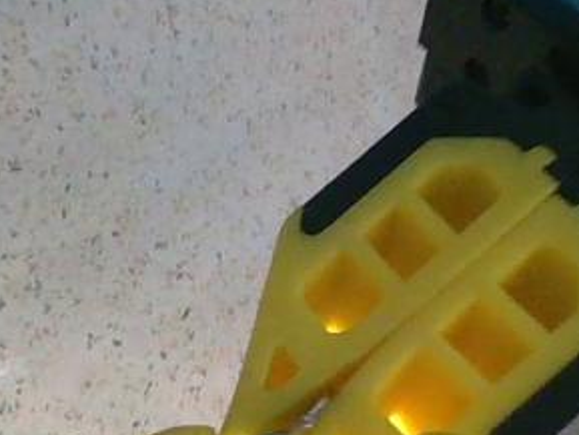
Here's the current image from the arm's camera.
Measure how much further back the spot at x=169, y=341 is relative to the spot at x=67, y=17. Reply in plain English.
Answer: The depth offset of the spot at x=169, y=341 relative to the spot at x=67, y=17 is 1.5 inches.
What distance is the spot at x=241, y=357 from the camera at? Reply in plain English.
Answer: Along the camera's viewing axis, the spot at x=241, y=357 is 12.5 inches out.
Could you estimate how far the spot at x=405, y=293 is from the camera? Reply in plain English.
Answer: The picture puts the spot at x=405, y=293 at a depth of 4.5 inches.
